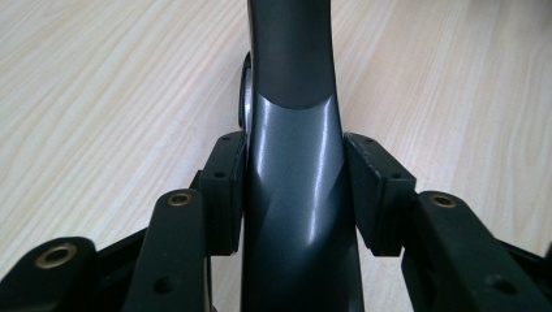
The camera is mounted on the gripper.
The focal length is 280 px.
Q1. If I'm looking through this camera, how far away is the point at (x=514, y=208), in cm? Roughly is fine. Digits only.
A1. 17

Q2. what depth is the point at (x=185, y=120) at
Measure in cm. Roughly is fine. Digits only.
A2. 19

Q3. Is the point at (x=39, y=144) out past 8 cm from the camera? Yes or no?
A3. yes

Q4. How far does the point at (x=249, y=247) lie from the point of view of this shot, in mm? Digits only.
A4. 85

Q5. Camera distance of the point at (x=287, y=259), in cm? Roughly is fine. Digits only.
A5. 8

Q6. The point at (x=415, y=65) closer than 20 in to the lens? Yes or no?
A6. yes

